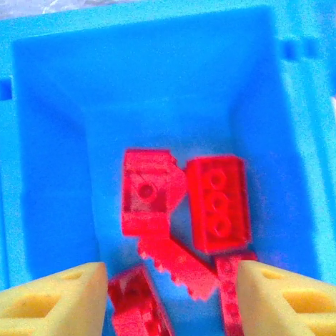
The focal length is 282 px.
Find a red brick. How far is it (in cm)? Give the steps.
Location: (217, 204)
Edge pixels: (214, 156), (223, 251)
Apparent size = sqrt((223 - 214)**2 + (251 - 156)**2) = 95 px
True size ~ 6.7 cm
Depth = focal length * true size / apparent size = 282 * 6.7 / 95 = 19.9 cm
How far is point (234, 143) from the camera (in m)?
0.24
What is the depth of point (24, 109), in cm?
14.5
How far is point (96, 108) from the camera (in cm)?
24.1
